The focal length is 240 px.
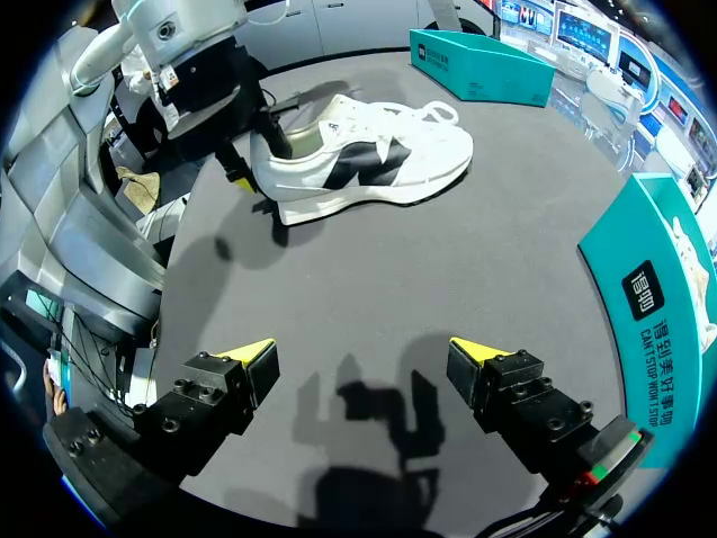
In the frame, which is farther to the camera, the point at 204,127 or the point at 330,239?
the point at 330,239

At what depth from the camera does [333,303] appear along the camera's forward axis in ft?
0.79

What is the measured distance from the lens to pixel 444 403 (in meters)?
0.18

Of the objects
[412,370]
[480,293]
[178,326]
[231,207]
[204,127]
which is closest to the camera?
[204,127]

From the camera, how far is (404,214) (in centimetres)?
28.1

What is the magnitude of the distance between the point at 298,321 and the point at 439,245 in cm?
17.2

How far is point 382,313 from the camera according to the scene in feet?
0.76

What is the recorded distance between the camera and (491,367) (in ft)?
0.24

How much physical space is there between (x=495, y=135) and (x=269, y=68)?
253.6cm

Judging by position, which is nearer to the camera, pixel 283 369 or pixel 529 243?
pixel 283 369

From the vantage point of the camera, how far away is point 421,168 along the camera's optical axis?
255 mm

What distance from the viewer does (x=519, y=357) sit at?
0.244 feet

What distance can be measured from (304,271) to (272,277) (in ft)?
0.13

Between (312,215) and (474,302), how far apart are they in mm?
212

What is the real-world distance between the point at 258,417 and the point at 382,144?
0.32 metres

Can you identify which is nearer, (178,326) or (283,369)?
(283,369)

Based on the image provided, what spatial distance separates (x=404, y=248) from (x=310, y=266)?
0.352 feet

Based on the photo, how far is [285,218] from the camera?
0.28 metres

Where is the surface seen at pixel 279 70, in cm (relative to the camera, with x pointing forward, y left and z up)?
(170.7, 82.3, 200.9)

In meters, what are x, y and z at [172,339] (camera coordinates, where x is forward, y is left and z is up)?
(0.243, 0.253, -0.099)

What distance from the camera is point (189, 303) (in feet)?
0.87

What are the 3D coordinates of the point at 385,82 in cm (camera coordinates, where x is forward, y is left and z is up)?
(49.8, -7.1, 50.1)

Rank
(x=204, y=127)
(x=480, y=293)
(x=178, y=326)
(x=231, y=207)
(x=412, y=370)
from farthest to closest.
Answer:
(x=231, y=207), (x=178, y=326), (x=480, y=293), (x=412, y=370), (x=204, y=127)
